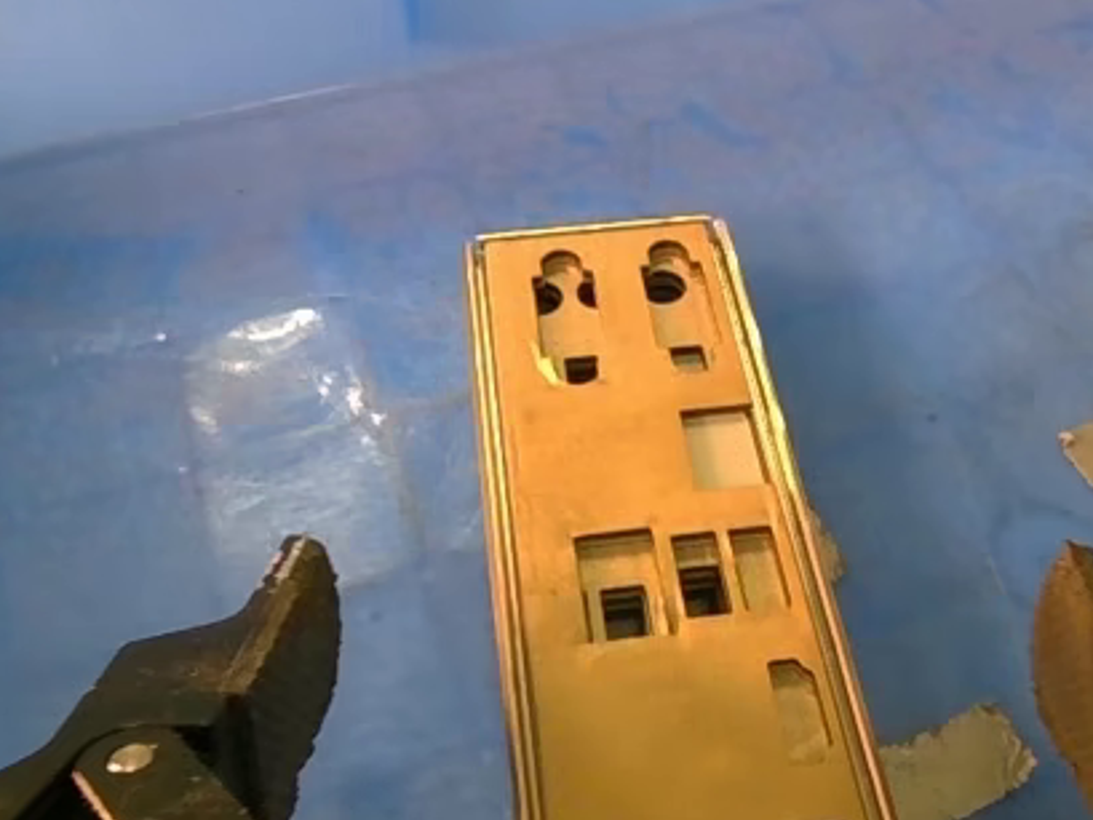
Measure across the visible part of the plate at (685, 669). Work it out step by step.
Actual size ≈ 4.7 cm
Opposite edges: (502, 673), (843, 638)
Size in pixels = sqrt((843 - 502)^2 + (673 - 638)^2) = 343 px
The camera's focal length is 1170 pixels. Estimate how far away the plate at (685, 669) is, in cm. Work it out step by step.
Depth = focal length * actual size / size in pixels = 1170 * 4.7 / 343 = 16.0 cm
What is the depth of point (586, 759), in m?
0.151
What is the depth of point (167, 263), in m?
0.223
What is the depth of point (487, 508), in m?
0.175
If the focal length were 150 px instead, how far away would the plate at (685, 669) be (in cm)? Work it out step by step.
Depth = focal length * actual size / size in pixels = 150 * 4.7 / 343 = 2.1 cm
